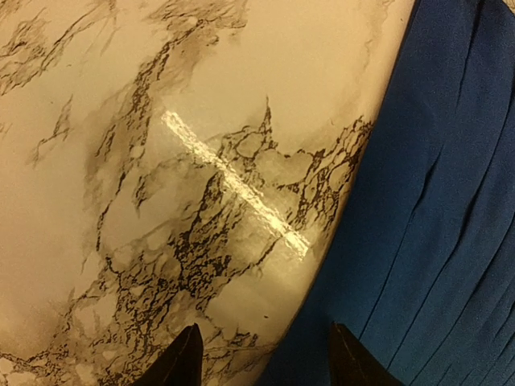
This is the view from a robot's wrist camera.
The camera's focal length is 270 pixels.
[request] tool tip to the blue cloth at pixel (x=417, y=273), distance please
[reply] 8.9 centimetres
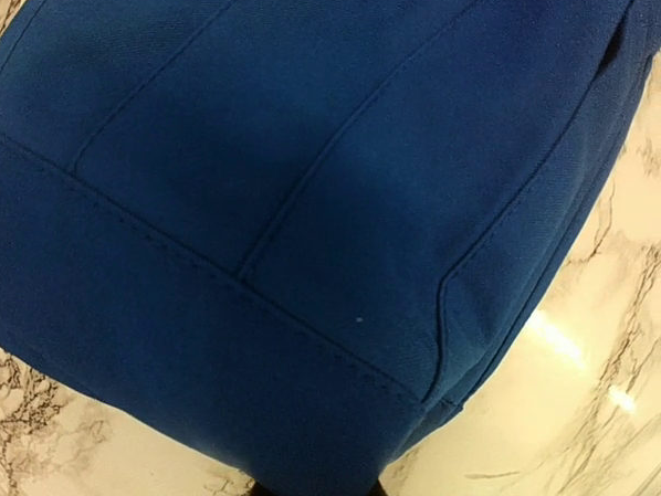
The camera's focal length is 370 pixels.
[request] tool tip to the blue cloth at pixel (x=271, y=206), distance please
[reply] 6.5 centimetres
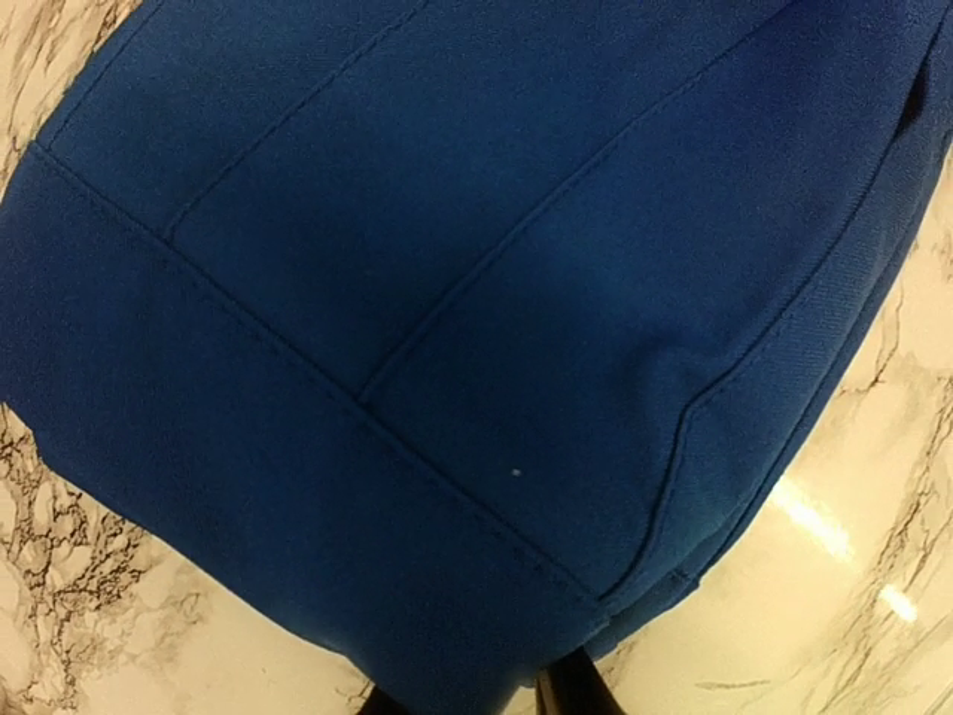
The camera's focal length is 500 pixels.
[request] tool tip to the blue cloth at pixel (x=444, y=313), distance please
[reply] 6.7 centimetres
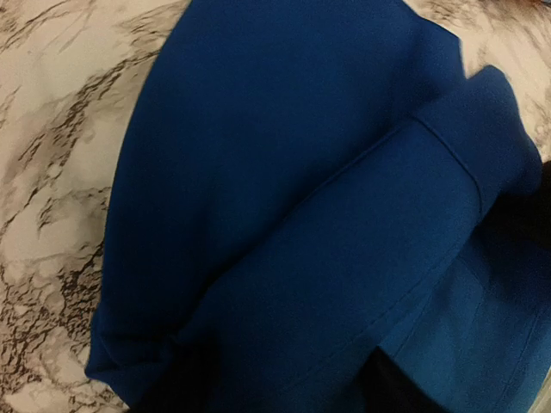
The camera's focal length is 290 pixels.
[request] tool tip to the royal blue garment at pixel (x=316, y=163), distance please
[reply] 7.5 centimetres
